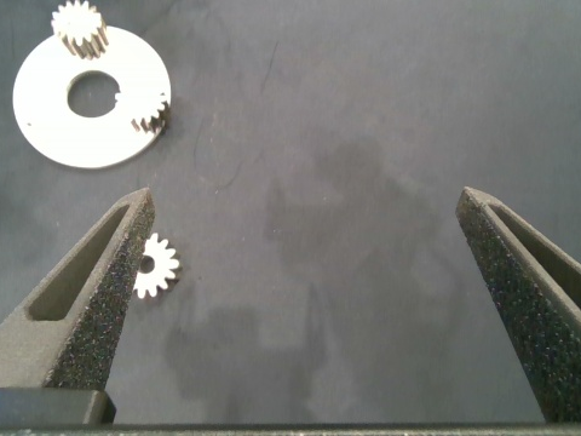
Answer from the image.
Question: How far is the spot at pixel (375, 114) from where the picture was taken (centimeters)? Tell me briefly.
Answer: The camera is separated from the spot at pixel (375, 114) by 38.8cm.

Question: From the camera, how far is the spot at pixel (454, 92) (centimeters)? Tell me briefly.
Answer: The z-distance from the camera to the spot at pixel (454, 92) is 40.5cm.

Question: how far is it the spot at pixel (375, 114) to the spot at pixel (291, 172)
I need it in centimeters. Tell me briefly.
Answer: As the crow flies, the spot at pixel (375, 114) to the spot at pixel (291, 172) is 10.4cm.

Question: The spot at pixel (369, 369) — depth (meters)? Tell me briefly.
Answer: The depth of the spot at pixel (369, 369) is 0.337m.

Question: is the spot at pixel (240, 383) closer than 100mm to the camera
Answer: no

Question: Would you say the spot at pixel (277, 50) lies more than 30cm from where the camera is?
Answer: yes

